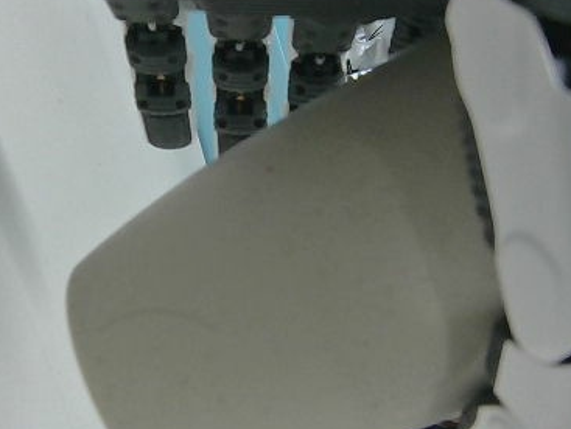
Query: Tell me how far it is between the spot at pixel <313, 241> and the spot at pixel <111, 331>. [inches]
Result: About 1.6 inches
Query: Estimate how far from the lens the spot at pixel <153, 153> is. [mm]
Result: About 463 millimetres
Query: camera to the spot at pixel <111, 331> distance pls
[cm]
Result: About 12.4 centimetres
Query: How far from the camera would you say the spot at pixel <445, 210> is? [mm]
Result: About 108 millimetres
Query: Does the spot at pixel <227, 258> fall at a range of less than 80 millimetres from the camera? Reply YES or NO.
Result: NO
